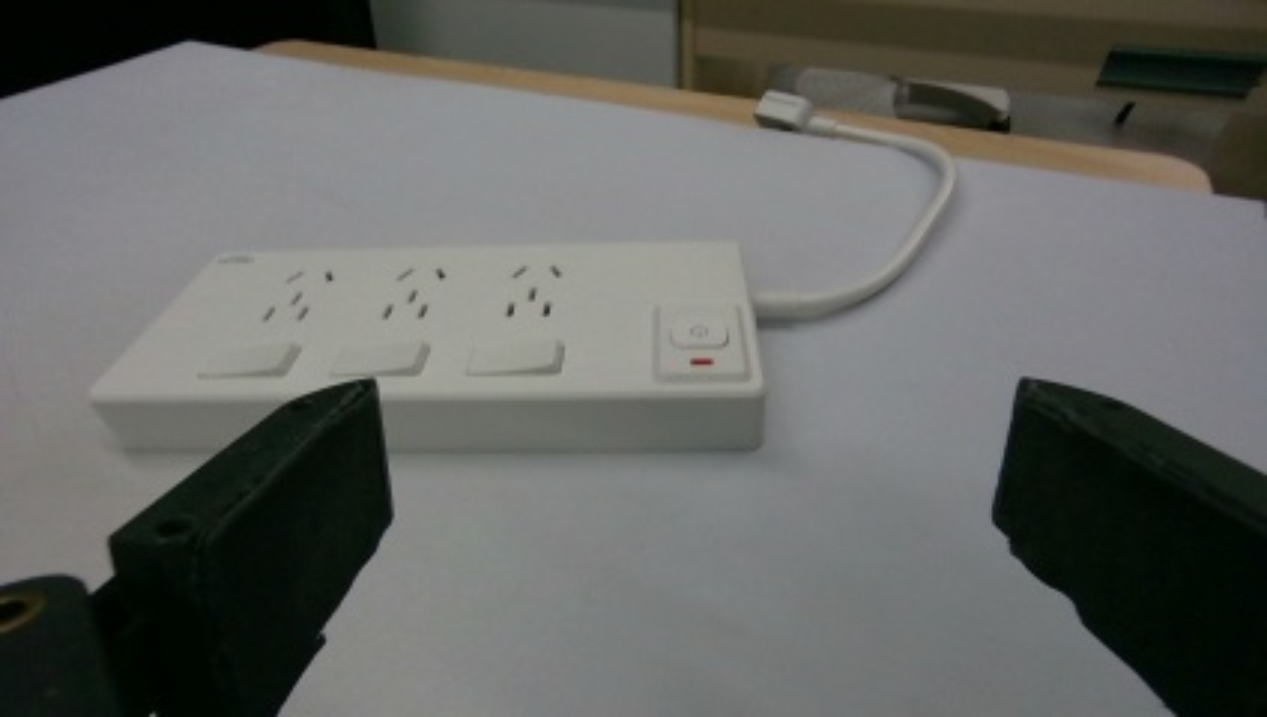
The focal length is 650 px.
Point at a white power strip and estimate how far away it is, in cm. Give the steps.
Position in the image: (533, 348)
Edges: (120, 357), (753, 345)
Span in pixels = sqrt((753 - 120)**2 + (357 - 345)**2) = 633 px
Real span ~ 21.1 cm
Depth = focal length * real span / span in pixels = 650 * 21.1 / 633 = 21.7 cm
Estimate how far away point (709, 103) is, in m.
0.483
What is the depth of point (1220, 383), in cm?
21.5
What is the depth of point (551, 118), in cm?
42.0
